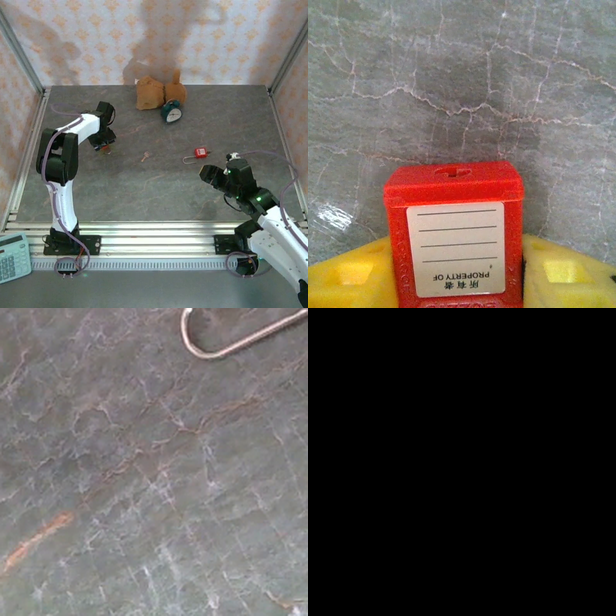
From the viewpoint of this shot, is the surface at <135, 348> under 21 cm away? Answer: no
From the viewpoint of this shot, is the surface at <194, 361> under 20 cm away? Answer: no
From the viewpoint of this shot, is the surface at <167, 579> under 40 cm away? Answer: yes
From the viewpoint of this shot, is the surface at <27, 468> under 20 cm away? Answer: no
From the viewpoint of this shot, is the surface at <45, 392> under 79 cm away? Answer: yes
